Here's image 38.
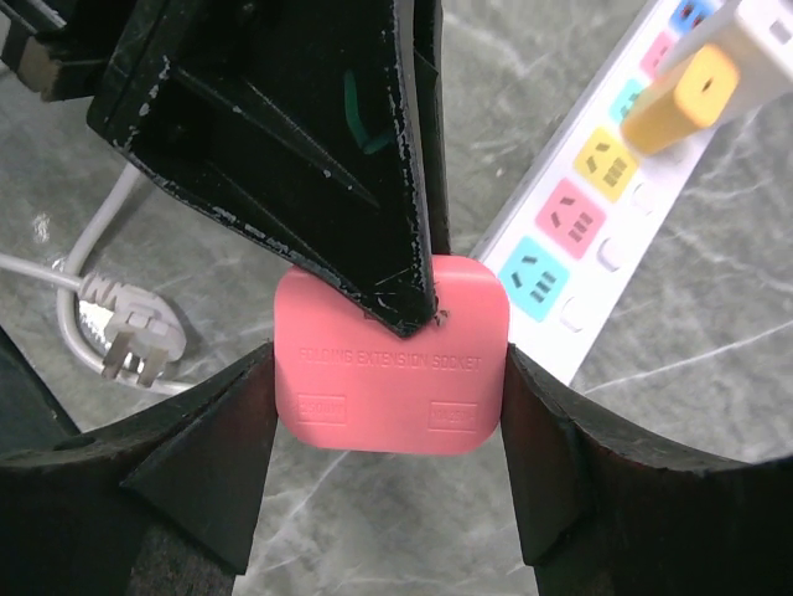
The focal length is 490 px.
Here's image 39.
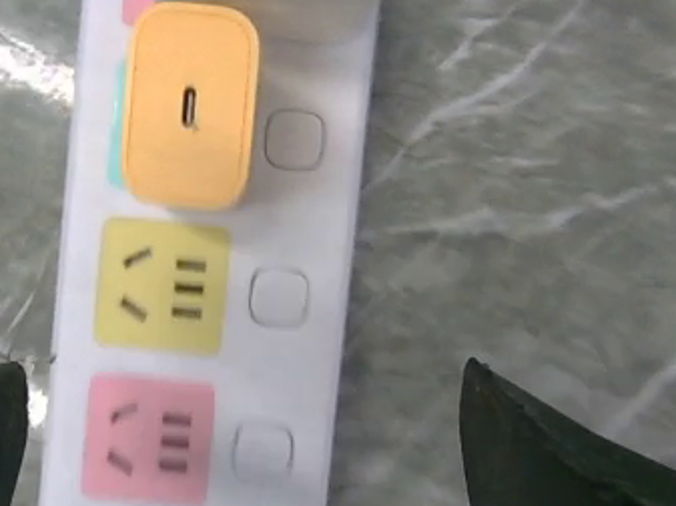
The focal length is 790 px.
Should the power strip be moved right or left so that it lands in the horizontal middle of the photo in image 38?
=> left
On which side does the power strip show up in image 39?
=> left
